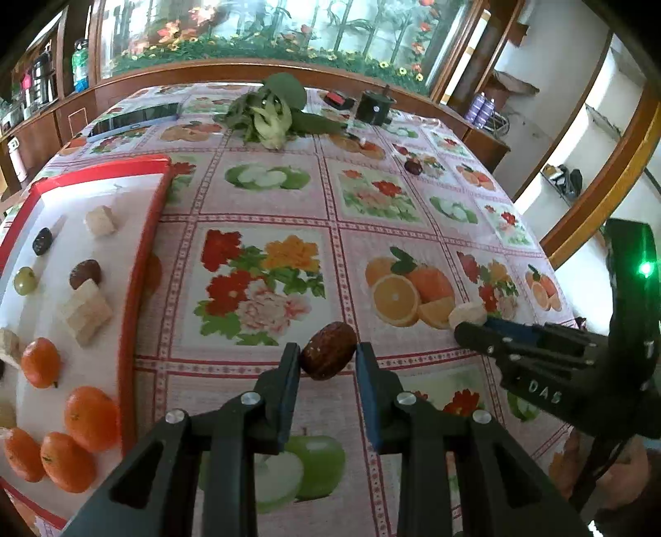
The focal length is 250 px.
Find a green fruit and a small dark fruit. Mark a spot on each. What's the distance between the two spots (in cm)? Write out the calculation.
Green fruit: pixel (322, 454), depth ≈ 12.0 cm
Small dark fruit: pixel (329, 351), depth ≈ 11.3 cm
Difference across the image ≈ 6.5 cm
Depth difference = 12.0 - 11.3 = 0.7 cm
Straight-line distance = √(difference across the image² + depth difference²) = √(6.5² + 0.7²) = 6.5 cm
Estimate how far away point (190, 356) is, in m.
0.131
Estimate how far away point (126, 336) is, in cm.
10.2
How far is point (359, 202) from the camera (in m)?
0.247
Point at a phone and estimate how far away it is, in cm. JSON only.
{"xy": [148, 116], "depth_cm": 25.9}
